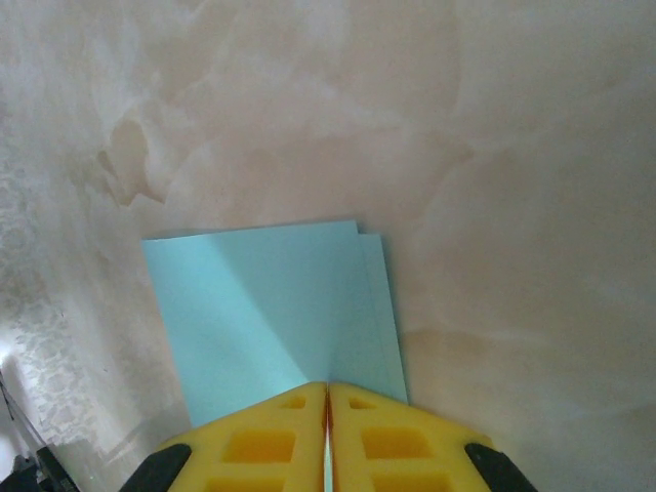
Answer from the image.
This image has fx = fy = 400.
The range from the camera to the paper at x=272, y=310 is 97 millimeters.
I need to move sideways to line up with the paper at x=272, y=310, and the move is 14 millimeters to the left.
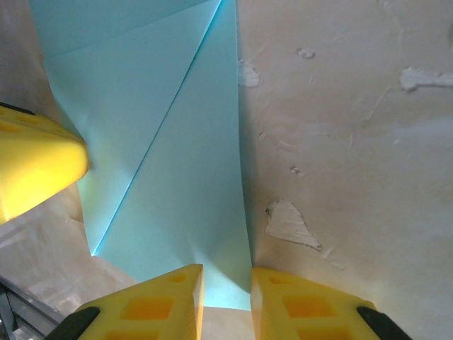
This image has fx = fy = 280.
The range from the camera to the paper at x=180, y=216 is 103 millimeters.
I need to move sideways to line up with the paper at x=180, y=216, and the move is 18 millimeters to the left.
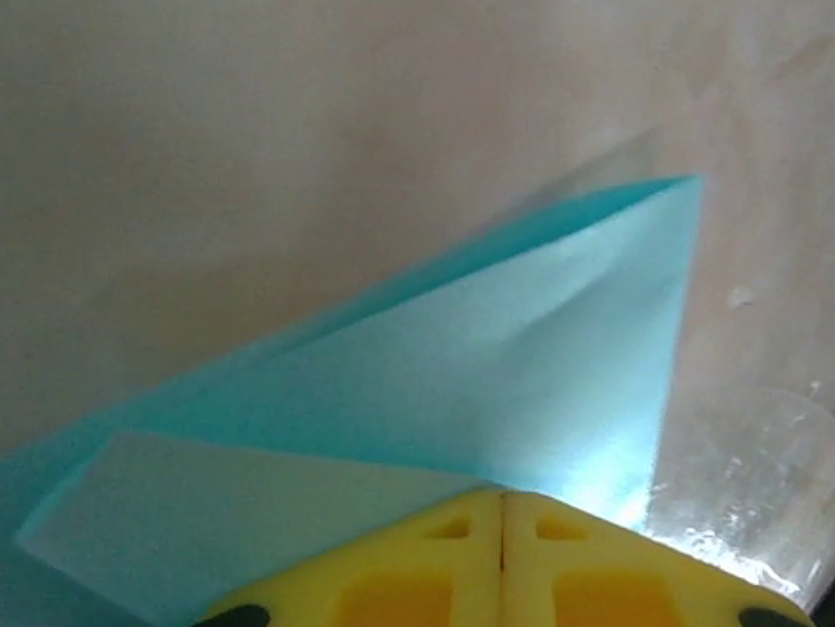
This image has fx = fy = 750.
The range from the camera to the paper at x=511, y=363 is 96 millimeters.
I need to move sideways to line up with the paper at x=511, y=363, and the move is 1 millimeter to the right.
